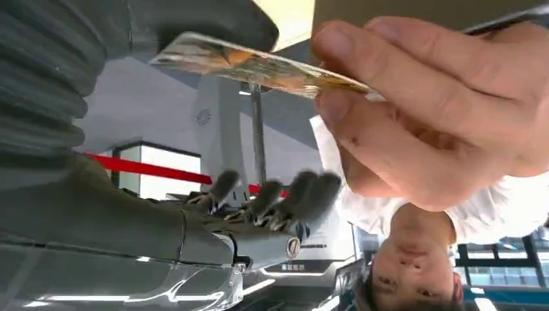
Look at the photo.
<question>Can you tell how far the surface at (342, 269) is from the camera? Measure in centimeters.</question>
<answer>610.5cm</answer>
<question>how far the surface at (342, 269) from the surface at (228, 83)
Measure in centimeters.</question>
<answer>562.7cm</answer>
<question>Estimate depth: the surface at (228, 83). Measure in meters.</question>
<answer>1.582m</answer>
